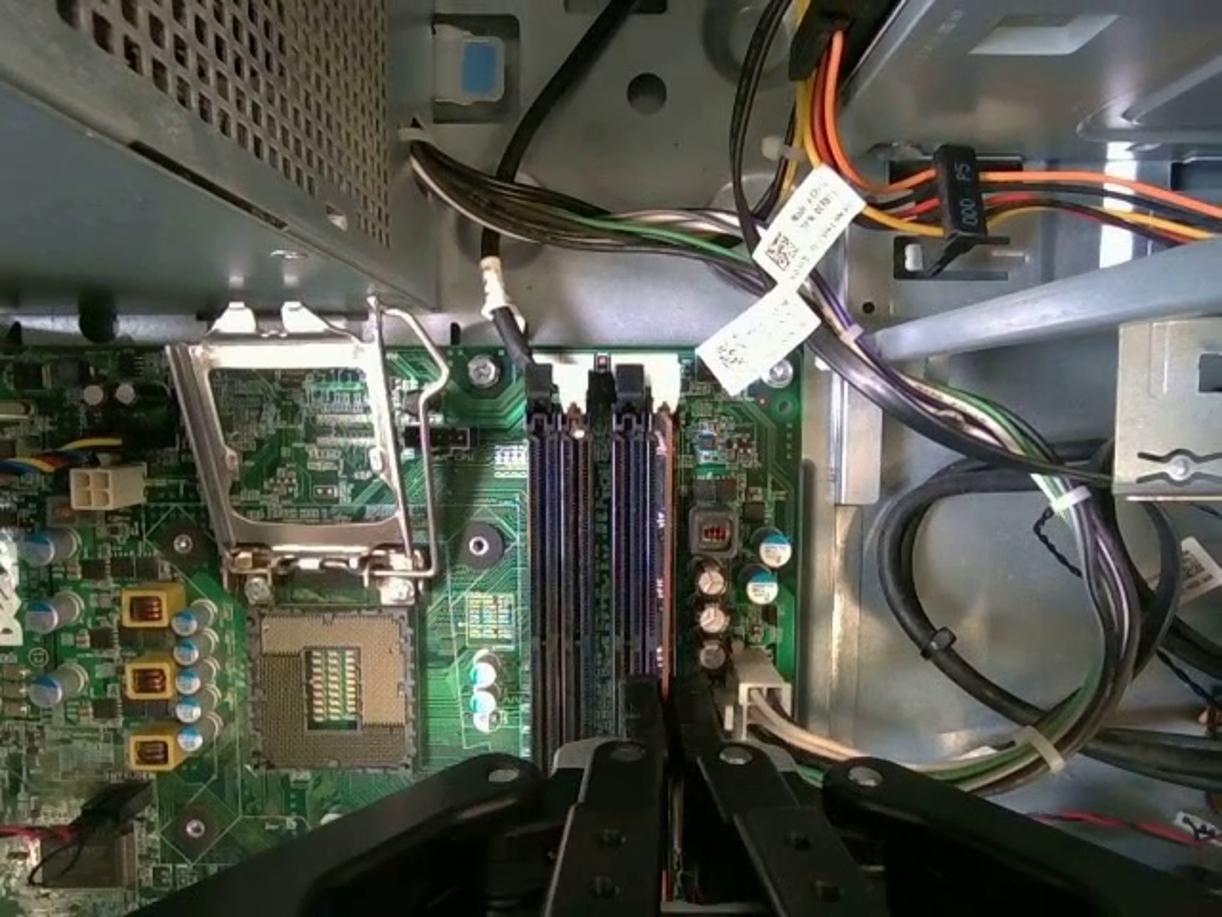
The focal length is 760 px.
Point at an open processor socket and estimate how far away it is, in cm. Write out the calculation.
Location: (327, 688)
Endpoints: (253, 690), (411, 687)
Apparent span = sqrt((411 - 253)^2 + (690 - 687)^2) = 158 px
Real span ≈ 4.1 cm
Distance from the camera = focal length * real span / apparent span = 760 * 4.1 / 158 = 19.7 cm
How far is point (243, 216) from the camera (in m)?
0.095
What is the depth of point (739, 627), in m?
0.190
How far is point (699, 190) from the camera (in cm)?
19.3
